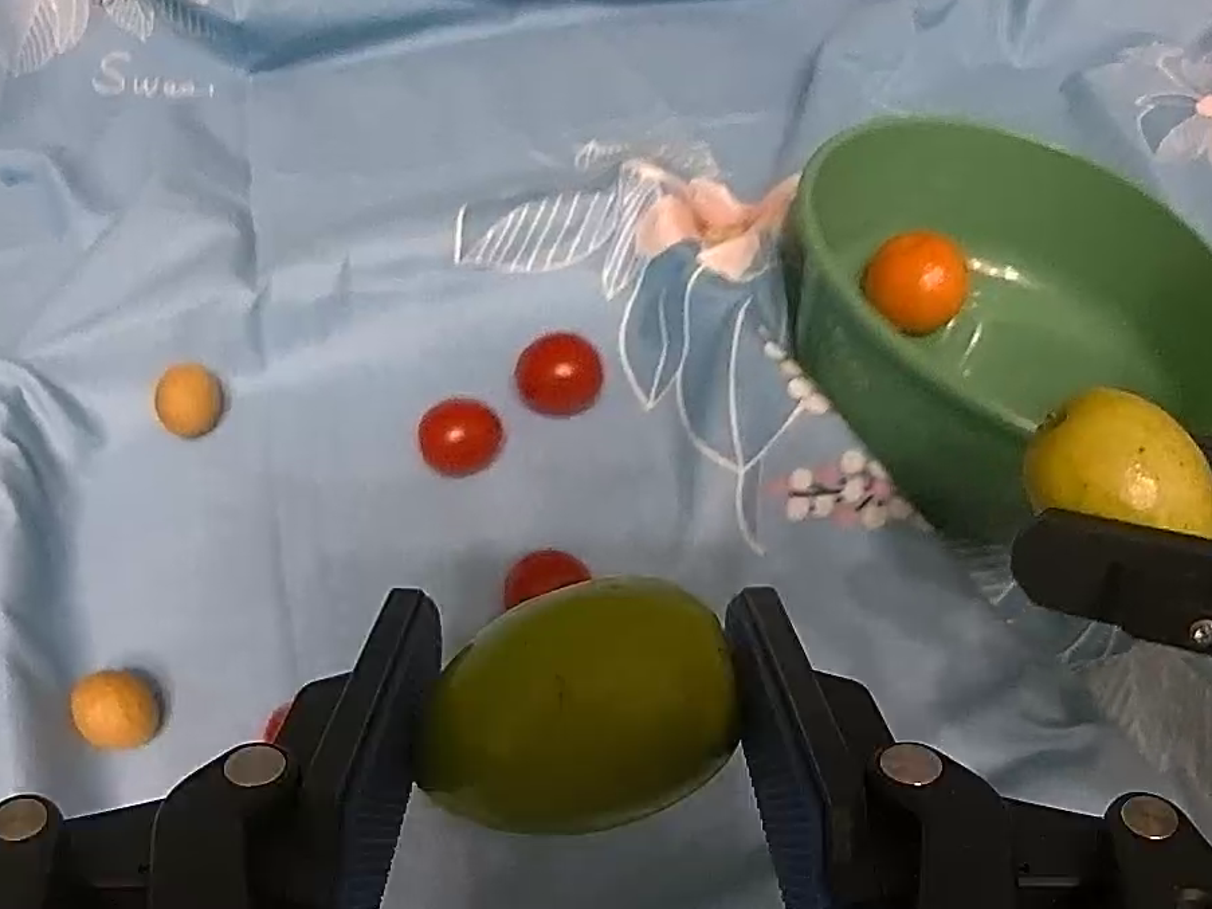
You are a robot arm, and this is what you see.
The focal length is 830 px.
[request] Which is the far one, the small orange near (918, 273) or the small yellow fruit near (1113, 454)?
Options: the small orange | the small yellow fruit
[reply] the small orange
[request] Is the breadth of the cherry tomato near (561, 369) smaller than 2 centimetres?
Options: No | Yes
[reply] No
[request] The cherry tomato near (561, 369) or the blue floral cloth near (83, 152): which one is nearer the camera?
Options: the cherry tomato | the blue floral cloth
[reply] the cherry tomato
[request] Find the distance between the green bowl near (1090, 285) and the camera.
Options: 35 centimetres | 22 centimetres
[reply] 35 centimetres
